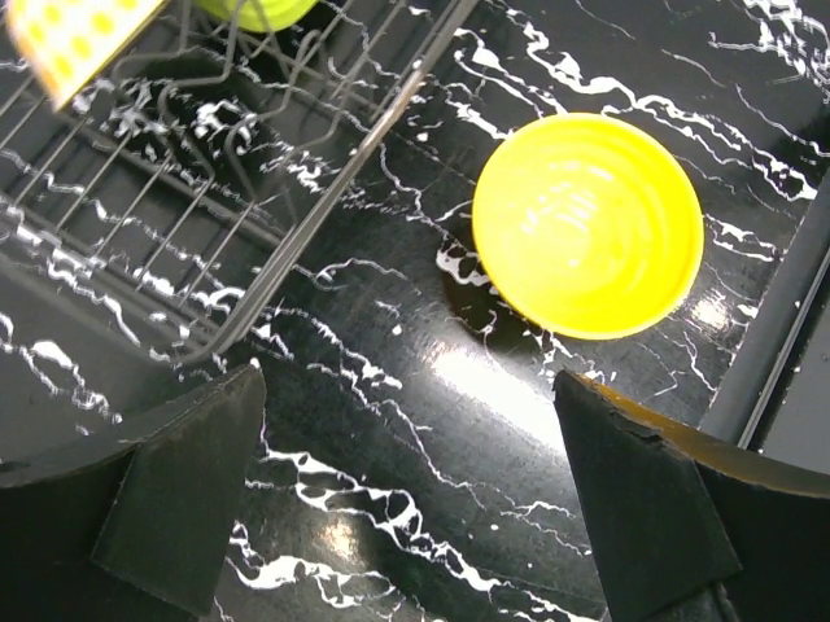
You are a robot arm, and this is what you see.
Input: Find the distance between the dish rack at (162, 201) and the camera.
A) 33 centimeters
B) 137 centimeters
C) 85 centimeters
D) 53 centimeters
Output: A)
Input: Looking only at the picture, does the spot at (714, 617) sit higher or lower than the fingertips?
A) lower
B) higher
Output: A)
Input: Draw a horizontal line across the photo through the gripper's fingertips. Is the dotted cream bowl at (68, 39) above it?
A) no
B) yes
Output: B)
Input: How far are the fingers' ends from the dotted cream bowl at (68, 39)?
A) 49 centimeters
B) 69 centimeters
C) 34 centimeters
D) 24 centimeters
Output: D)
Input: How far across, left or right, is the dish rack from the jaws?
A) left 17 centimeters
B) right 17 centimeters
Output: A)
